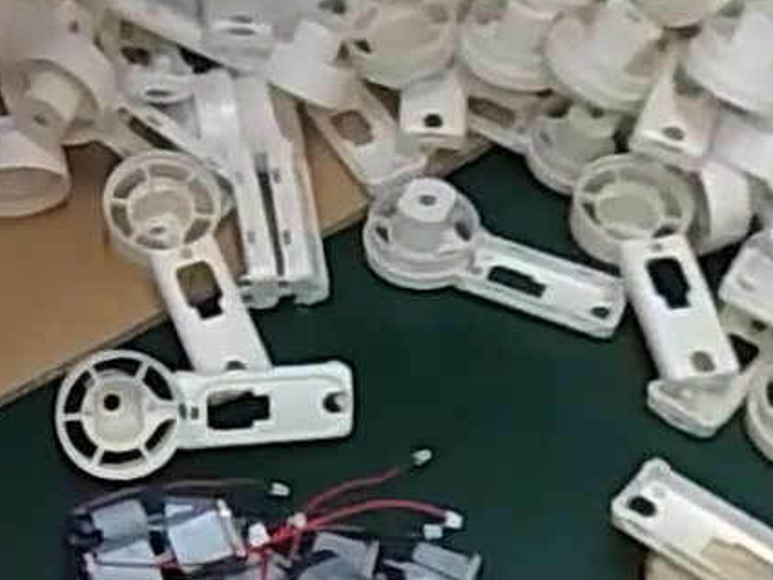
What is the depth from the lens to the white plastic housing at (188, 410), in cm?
42.4
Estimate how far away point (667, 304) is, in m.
0.43
